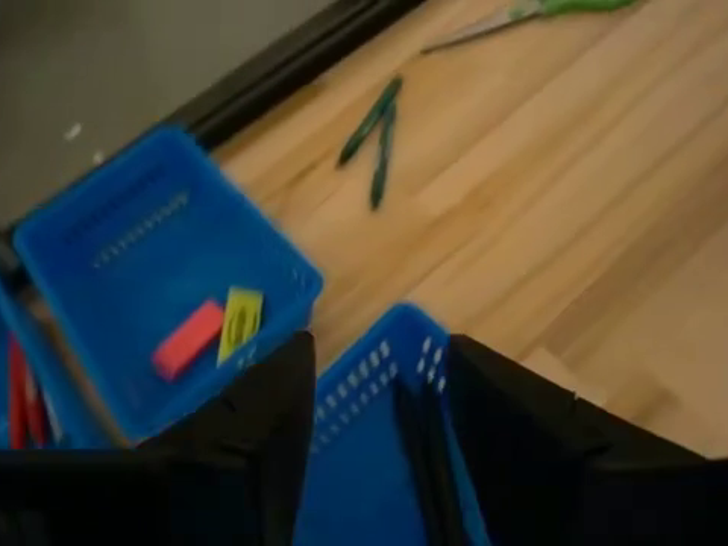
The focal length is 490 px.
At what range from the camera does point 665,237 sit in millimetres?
290

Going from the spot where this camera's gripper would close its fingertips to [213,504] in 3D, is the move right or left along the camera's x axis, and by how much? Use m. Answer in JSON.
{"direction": "left", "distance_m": 0.019}

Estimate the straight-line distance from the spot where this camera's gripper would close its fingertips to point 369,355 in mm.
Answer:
121

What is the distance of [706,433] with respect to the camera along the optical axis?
241 millimetres

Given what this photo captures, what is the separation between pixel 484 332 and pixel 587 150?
0.475 feet

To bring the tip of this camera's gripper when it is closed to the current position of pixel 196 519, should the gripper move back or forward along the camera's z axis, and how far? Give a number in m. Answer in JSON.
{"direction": "back", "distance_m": 0.070}

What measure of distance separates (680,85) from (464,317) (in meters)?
0.227

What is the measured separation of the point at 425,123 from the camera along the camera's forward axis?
13.65 inches

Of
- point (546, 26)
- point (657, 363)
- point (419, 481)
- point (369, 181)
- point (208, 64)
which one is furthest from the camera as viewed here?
point (208, 64)

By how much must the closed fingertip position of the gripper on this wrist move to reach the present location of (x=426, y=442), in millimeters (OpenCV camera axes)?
(25, 63, 130)

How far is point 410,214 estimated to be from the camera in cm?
31.4

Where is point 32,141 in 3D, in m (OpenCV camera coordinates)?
(-1.107, -0.438, 1.584)

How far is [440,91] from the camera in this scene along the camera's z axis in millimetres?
359

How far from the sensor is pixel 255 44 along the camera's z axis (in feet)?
5.534

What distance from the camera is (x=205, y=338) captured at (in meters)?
0.278

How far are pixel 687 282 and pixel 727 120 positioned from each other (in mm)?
126

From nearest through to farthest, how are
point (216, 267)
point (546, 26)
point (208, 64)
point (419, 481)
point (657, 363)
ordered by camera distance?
1. point (419, 481)
2. point (657, 363)
3. point (216, 267)
4. point (546, 26)
5. point (208, 64)

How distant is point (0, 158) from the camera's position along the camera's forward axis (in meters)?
1.566

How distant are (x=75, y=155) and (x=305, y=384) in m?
1.763

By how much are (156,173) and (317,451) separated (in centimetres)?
19.5

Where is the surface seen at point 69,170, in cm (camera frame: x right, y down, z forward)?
(-93.7, -32.5, 151.3)

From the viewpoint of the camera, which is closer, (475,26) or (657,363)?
(657,363)

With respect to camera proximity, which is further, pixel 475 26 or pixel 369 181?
pixel 475 26

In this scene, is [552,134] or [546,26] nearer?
[552,134]

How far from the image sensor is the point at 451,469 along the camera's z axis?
9.14 inches

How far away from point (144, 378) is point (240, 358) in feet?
0.270

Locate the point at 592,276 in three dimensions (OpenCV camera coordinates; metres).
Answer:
(0.129, 0.002, 0.283)
